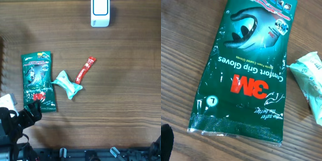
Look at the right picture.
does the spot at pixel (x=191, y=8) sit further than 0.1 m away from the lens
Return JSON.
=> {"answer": true}
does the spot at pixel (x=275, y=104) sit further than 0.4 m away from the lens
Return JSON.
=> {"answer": false}
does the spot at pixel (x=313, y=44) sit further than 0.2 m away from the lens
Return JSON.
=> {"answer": true}
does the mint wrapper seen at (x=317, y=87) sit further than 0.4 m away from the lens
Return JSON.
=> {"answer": false}
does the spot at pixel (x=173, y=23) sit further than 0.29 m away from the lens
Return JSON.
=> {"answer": false}
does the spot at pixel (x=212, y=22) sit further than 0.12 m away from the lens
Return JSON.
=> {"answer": true}
